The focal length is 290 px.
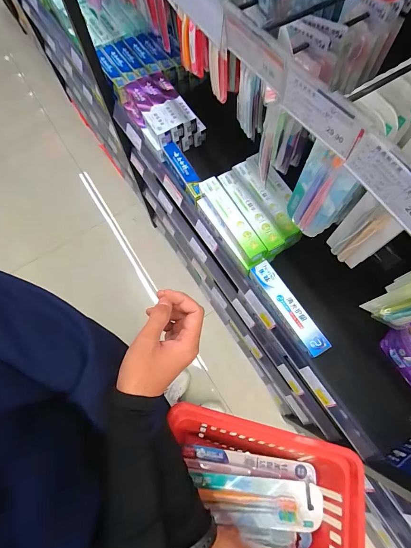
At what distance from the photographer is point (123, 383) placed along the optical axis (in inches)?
10.98

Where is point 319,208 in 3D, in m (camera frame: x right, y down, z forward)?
(0.167, -0.096, 0.417)

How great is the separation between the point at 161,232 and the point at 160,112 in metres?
0.838

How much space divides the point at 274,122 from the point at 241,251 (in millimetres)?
300

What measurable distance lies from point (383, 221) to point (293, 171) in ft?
0.781

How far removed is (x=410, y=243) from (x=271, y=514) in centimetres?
58.5

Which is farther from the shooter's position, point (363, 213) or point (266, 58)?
point (363, 213)

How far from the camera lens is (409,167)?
218 millimetres

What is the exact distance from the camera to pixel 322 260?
0.727 m

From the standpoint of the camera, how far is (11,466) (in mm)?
216

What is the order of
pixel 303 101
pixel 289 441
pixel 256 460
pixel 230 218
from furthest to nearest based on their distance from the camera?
pixel 230 218 > pixel 256 460 > pixel 289 441 > pixel 303 101

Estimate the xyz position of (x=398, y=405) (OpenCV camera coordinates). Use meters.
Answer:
(0.417, 0.283, 0.613)

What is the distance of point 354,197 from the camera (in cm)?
40.6

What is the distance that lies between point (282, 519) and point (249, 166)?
679 mm

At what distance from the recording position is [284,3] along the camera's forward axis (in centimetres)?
39.1

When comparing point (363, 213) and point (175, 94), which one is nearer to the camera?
point (363, 213)

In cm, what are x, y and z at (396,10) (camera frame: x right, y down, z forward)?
(23.1, -31.9, 34.4)

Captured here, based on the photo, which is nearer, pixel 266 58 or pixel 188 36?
pixel 266 58

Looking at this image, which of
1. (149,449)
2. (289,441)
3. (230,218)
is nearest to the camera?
(149,449)

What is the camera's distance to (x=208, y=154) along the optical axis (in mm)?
872

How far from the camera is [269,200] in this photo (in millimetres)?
662

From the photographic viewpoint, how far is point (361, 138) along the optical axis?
236 millimetres

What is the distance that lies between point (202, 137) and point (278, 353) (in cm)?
65.5
